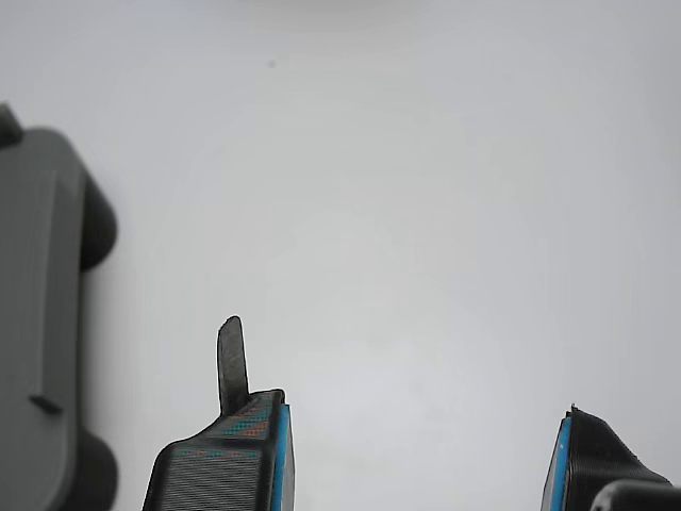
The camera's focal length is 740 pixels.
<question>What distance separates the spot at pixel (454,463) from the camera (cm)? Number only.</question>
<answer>26.9</answer>
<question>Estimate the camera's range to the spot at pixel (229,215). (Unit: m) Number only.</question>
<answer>0.324</answer>
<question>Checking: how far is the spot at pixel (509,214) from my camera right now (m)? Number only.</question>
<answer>0.313</answer>
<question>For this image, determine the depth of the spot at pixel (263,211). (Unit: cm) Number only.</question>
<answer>32.3</answer>
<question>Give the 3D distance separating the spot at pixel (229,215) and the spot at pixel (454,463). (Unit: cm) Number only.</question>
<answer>14.6</answer>
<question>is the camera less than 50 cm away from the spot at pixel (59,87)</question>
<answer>Yes</answer>
